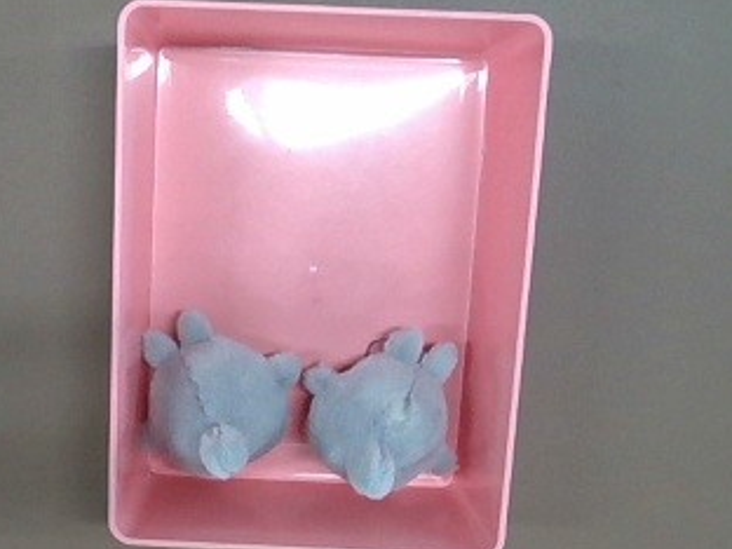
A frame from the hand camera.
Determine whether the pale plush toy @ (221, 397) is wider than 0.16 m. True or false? false
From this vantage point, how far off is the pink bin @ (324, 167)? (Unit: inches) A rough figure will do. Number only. 24
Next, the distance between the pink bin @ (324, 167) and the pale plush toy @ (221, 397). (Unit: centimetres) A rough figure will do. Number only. 17
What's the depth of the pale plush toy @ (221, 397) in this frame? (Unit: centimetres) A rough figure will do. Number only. 58
